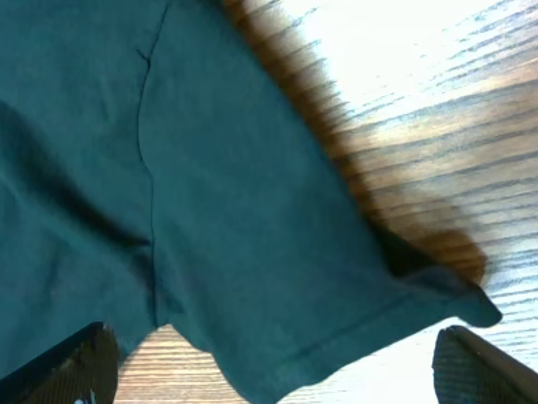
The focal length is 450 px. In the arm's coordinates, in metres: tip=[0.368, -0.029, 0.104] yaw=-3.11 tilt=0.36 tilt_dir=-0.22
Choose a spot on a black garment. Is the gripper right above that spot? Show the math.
Black garment: pixel (91, 179)
Where the gripper would land: (365, 184)
Offset right in the picture ≈ -0.137 m
Offset up in the picture ≈ -0.010 m
Picture right, in the arm's axes = (cos(yaw), sin(yaw)) = (cos(-3.11), sin(-3.11)) = (-1.000, -0.032)
Picture up, in the arm's axes = (-sin(yaw), cos(yaw)) = (0.032, -1.000)
Move = offset right × picture right + offset up × picture up = -0.137 × (-1.000, -0.032) + (-0.010) × (0.032, -1.000) = (0.137, 0.014) m
Target = tip + move = (0.368, -0.029) + (0.137, 0.014) = (0.505, -0.015) m
Length of the move = √(0.137² + 0.014²) = 0.138 m
Lined up (within 0.02 m)? 0.138 ≥ 0.02, so no
